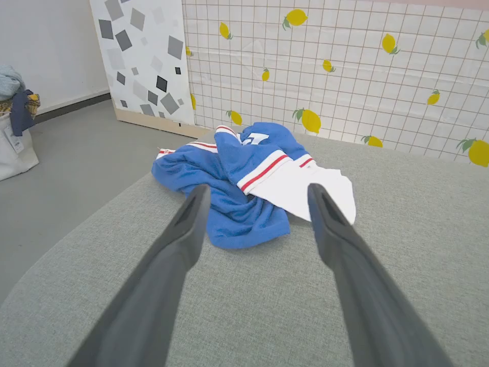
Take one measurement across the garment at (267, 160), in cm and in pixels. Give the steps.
True size ~ 18.6 cm
Edge pixels: (215, 138), (353, 198)
Apparent size = sqrt((353 - 215)**2 + (198 - 138)**2) = 150 px
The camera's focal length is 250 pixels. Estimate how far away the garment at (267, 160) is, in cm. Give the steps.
Distance = focal length * true size / apparent size = 250 * 18.6 / 150 = 31.0 cm
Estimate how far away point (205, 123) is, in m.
1.219
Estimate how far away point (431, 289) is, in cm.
21.7
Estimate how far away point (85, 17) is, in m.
1.478
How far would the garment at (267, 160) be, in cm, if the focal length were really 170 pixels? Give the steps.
Distance = focal length * true size / apparent size = 170 * 18.6 / 150 = 21.1 cm
